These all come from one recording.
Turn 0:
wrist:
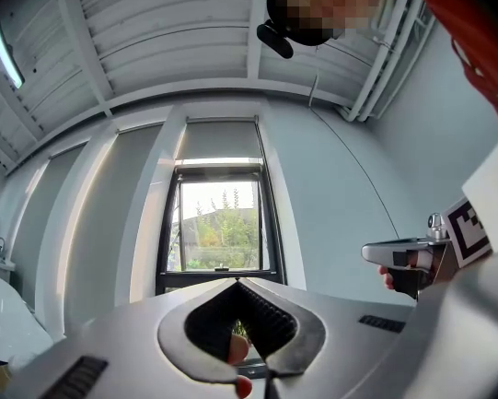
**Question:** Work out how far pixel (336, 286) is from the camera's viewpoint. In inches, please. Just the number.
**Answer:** 20.4

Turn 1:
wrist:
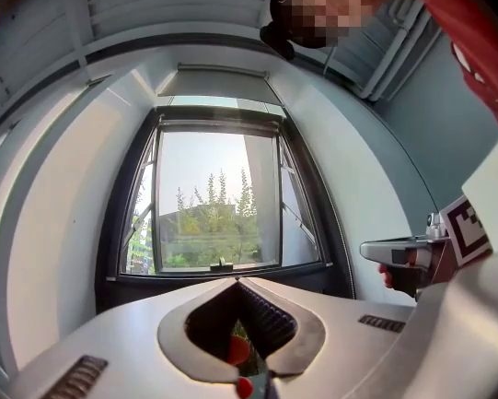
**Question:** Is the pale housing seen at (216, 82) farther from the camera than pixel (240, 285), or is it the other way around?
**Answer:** pale housing seen at (216, 82)

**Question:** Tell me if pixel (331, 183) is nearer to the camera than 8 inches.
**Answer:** no

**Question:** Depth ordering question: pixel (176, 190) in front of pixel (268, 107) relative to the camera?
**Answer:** yes

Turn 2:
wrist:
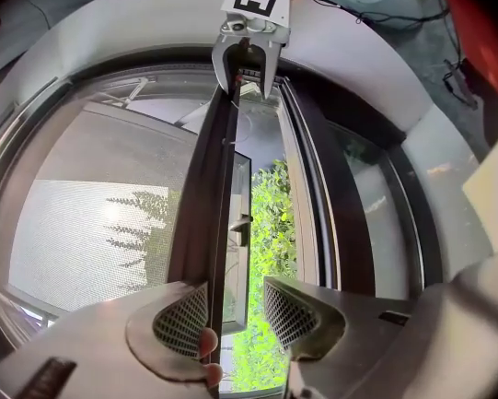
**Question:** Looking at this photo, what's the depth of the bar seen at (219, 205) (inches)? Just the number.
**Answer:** 4.8

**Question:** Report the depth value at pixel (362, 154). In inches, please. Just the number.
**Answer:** 22.9

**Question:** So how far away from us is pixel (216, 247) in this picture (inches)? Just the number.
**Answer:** 4.3

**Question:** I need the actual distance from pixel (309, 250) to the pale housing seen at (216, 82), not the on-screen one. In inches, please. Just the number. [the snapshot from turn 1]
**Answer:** 44.8

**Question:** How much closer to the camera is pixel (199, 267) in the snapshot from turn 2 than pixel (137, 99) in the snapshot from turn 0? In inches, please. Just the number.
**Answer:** 41.2

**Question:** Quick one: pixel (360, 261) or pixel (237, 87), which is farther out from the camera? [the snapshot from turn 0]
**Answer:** pixel (237, 87)

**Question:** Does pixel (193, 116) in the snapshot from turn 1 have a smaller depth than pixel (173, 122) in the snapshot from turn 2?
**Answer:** no

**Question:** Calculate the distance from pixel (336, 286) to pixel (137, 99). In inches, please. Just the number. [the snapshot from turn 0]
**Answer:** 93.5

